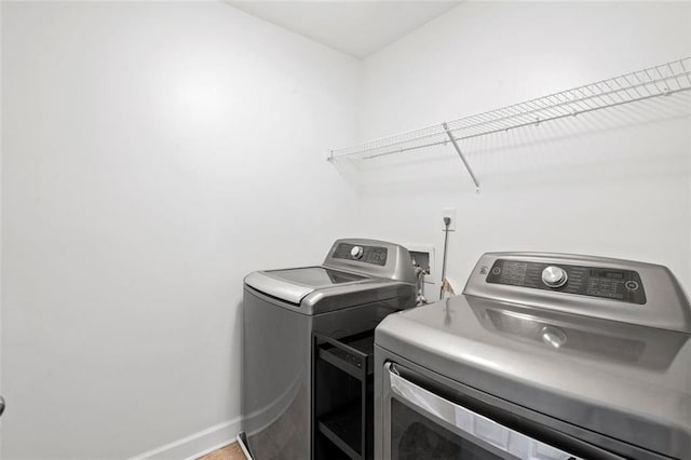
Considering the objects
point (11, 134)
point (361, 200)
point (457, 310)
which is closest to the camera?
point (457, 310)

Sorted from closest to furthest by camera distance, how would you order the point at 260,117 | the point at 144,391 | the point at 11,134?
1. the point at 11,134
2. the point at 144,391
3. the point at 260,117

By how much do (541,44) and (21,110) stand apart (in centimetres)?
205

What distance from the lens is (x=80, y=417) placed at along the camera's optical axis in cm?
128

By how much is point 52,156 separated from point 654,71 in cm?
219

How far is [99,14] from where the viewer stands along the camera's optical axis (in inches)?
50.2

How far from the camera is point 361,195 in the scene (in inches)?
86.4

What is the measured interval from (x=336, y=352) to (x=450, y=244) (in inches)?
34.1

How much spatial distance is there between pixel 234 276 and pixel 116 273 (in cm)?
51

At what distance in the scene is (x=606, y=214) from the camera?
3.75 feet

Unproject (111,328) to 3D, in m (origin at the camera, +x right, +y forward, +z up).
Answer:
(-1.00, 1.33, -0.42)

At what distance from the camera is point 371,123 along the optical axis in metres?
2.09

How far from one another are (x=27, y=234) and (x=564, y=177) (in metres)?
2.08

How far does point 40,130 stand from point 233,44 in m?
0.94

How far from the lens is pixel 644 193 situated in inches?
42.0

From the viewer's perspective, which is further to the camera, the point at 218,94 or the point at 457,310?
the point at 218,94

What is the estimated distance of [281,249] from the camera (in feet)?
5.97

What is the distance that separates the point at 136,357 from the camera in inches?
54.7

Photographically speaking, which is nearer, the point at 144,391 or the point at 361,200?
the point at 144,391

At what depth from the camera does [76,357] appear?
4.14ft

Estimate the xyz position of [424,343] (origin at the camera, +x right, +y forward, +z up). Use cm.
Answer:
(19, 74, -27)

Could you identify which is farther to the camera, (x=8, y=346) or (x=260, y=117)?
(x=260, y=117)

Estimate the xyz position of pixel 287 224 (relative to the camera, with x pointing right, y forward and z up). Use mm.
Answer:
(-342, 1842, 35)
